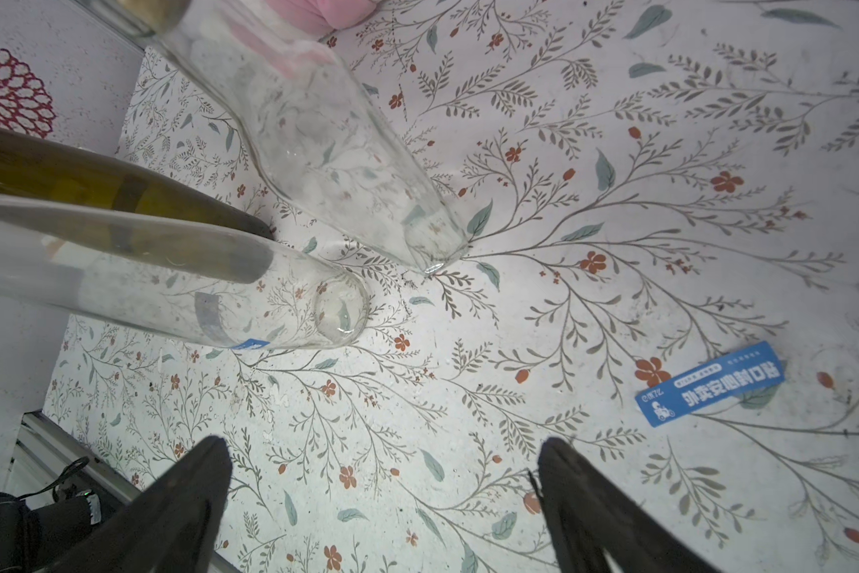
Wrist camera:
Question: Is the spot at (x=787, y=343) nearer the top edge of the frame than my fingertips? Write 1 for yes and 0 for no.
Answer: 1

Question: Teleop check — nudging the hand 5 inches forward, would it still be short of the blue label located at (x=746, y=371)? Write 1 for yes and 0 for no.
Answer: 0

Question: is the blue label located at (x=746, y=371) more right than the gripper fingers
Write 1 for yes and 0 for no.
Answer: 1

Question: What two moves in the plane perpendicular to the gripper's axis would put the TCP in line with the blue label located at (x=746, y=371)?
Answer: right by 8.5 inches, then down by 2.1 inches

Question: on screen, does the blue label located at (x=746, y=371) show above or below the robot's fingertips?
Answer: above

